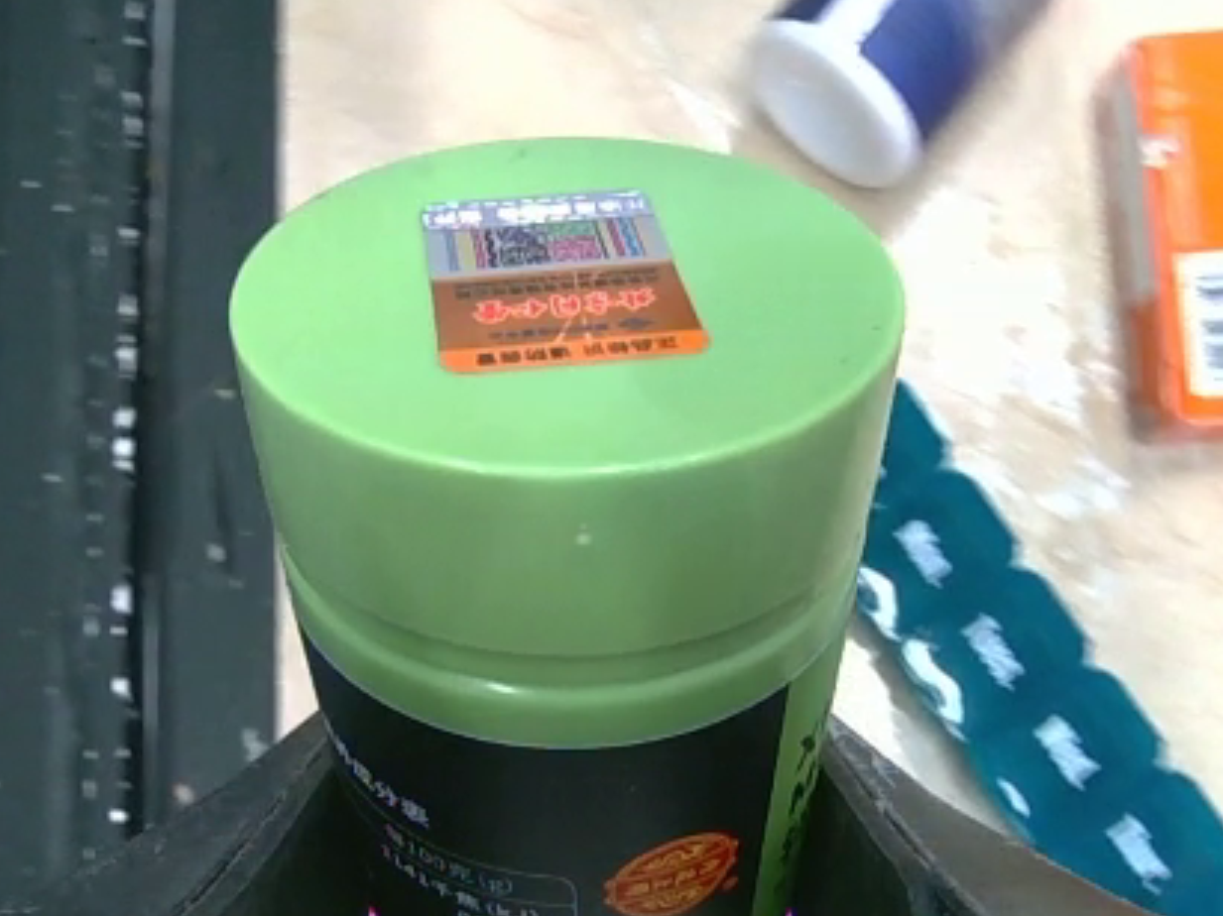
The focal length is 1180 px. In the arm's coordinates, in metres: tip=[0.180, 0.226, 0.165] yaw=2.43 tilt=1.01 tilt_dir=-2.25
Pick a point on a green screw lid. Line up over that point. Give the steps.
Green screw lid: pixel (626, 465)
Spot straight below the gripper: (583, 726)
Error right in the picture ≈ 0.007 m
Error up in the picture ≈ 0.014 m
Picture right, in the arm's axes = (cos(yaw), sin(yaw)) = (cos(2.43), sin(2.43)) = (-0.757, 0.653)
Picture up, in the arm's axes = (-sin(yaw), cos(yaw)) = (-0.653, -0.757)
Move = error right × picture right + error up × picture up = 0.007 × (-0.757, 0.653) + 0.014 × (-0.653, -0.757) = (-0.014, -0.006) m
Target = tip + move = (0.180, 0.226) + (-0.014, -0.006) = (0.166, 0.220) m
Length of the move = √((-0.014)² + (-0.006)²) = 0.015 m
Lined up to begin with (within 0.02 m)? 0.015 < 0.02, so yes
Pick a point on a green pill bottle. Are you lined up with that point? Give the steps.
Green pill bottle: pixel (566, 382)
Spot straight below the gripper: (583, 726)
Error right in the picture ≈ 0.003 m
Error up in the picture ≈ 0.021 m
Picture right, in the arm's axes = (cos(yaw), sin(yaw)) = (cos(2.43), sin(2.43)) = (-0.757, 0.653)
Picture up, in the arm's axes = (-sin(yaw), cos(yaw)) = (-0.653, -0.757)
Move = error right × picture right + error up × picture up = 0.003 × (-0.757, 0.653) + 0.021 × (-0.653, -0.757) = (-0.016, -0.014) m
Target = tip + move = (0.180, 0.226) + (-0.016, -0.014) = (0.164, 0.212) m
Length of the move = √((-0.016)² + (-0.014)²) = 0.021 m
Lined up (within 0.02 m)? 0.021 ≥ 0.02, so no
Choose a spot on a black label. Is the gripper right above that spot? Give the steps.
Black label: pixel (560, 893)
Spot straight below the gripper: (583, 726)
Error right in the picture ≈ 0.001 m
Error up in the picture ≈ -0.015 m
Picture right, in the arm's axes = (cos(yaw), sin(yaw)) = (cos(2.43), sin(2.43)) = (-0.757, 0.653)
Picture up, in the arm's axes = (-sin(yaw), cos(yaw)) = (-0.653, -0.757)
Move = error right × picture right + error up × picture up = 0.001 × (-0.757, 0.653) + (-0.015) × (-0.653, -0.757) = (0.009, 0.012) m
Target = tip + move = (0.180, 0.226) + (0.009, 0.012) = (0.189, 0.238) m
Length of the move = √(0.009² + 0.012²) = 0.015 m
Lined up (within 0.02 m)? 0.015 < 0.02, so yes
